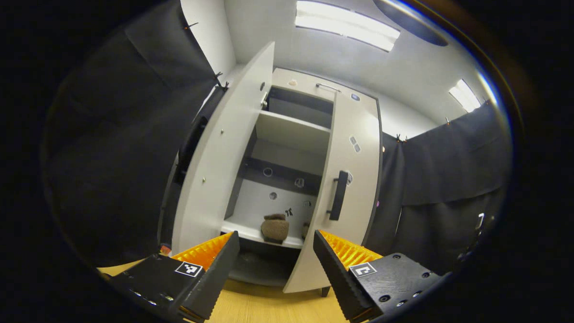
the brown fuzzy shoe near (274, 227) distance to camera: 38.5cm
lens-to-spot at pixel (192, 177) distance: 17.8cm
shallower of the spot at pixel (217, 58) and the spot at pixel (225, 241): the spot at pixel (225, 241)
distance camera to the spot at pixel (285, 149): 75.4cm
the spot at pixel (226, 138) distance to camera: 27.3cm
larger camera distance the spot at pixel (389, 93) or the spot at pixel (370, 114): the spot at pixel (389, 93)
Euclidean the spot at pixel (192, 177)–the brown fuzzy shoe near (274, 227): 29.1cm
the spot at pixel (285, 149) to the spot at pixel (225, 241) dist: 65.8cm
